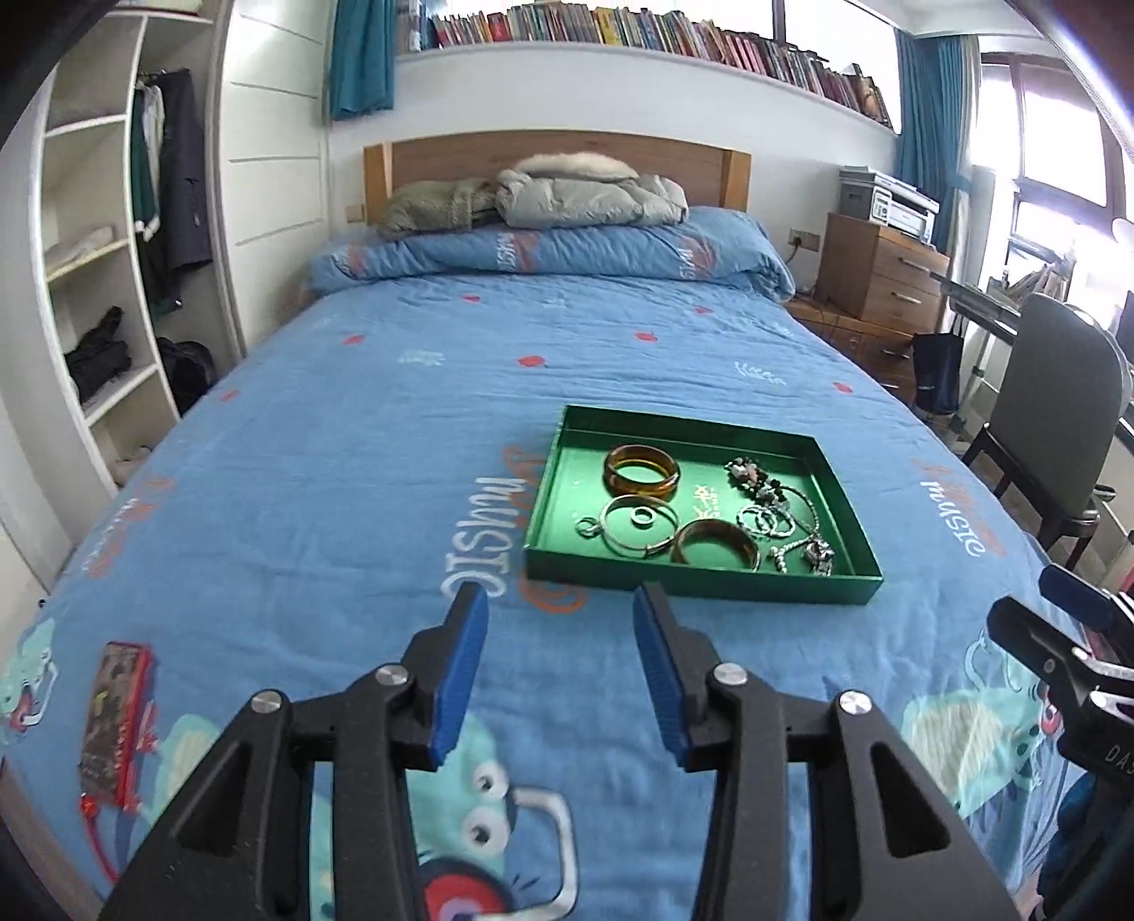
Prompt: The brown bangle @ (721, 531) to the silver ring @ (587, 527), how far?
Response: Just about 11.8 centimeters.

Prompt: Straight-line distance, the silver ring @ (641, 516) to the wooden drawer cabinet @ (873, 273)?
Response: My estimate is 168.5 centimeters.

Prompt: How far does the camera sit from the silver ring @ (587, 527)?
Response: That's 36.8 centimeters.

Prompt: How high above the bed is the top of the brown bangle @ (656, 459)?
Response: Its top is 1.8 centimeters up.

